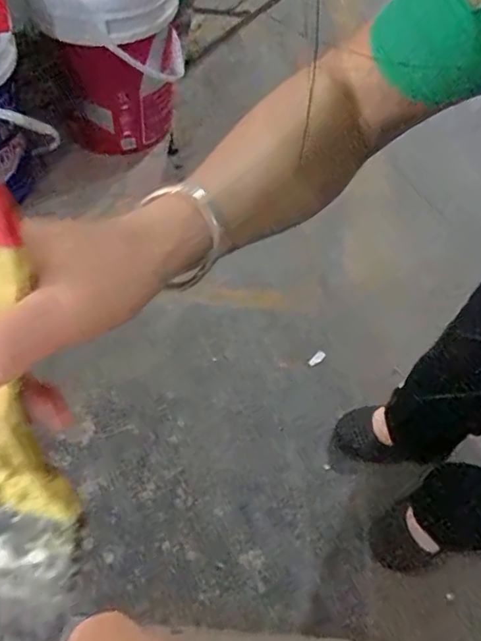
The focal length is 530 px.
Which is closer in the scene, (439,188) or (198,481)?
(198,481)

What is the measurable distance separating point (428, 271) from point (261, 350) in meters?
0.420

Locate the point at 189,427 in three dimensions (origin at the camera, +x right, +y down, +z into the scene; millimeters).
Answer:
(-101, 208, 1050)

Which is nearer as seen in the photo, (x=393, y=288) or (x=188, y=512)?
(x=188, y=512)

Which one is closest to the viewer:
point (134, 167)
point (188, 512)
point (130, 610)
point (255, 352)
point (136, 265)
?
point (136, 265)

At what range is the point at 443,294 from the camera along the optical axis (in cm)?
119.6

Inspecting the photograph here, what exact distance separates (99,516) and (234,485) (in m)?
0.253

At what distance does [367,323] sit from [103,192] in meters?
0.715

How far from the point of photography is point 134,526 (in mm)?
945

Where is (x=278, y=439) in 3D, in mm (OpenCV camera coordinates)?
(75, 237, 1096)

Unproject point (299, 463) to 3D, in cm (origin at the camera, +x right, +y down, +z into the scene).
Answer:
(11.5, 27.9, 107.6)

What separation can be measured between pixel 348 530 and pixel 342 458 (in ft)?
0.419

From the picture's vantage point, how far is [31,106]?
974 mm

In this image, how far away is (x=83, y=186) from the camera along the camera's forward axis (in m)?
1.237

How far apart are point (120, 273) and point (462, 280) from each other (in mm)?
1112

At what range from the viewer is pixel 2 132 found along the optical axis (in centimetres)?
93.1

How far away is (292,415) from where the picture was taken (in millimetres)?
1120

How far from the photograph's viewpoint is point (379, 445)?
1052 mm

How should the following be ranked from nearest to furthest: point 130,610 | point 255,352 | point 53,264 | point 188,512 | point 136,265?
point 53,264 → point 136,265 → point 130,610 → point 188,512 → point 255,352

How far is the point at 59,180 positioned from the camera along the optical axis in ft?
3.853

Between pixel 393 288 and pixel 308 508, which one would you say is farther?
pixel 393 288

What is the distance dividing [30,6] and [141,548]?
39.54 inches

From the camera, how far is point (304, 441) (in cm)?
109.8
